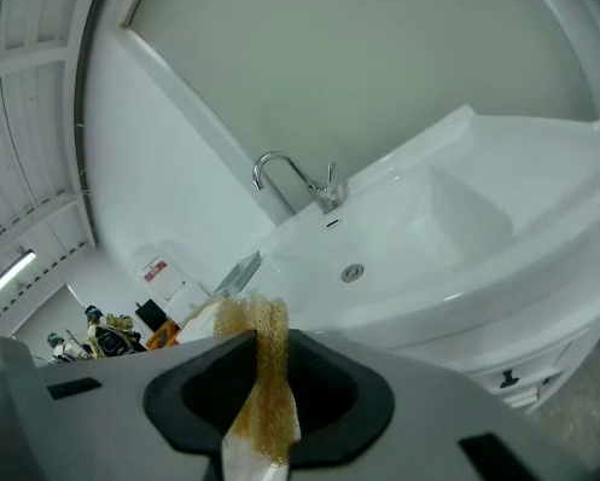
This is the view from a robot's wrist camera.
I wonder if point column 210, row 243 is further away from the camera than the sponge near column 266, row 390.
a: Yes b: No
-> a
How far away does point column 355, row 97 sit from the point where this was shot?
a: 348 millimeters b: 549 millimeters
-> b
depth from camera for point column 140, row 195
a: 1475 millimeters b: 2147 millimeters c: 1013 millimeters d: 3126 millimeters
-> c
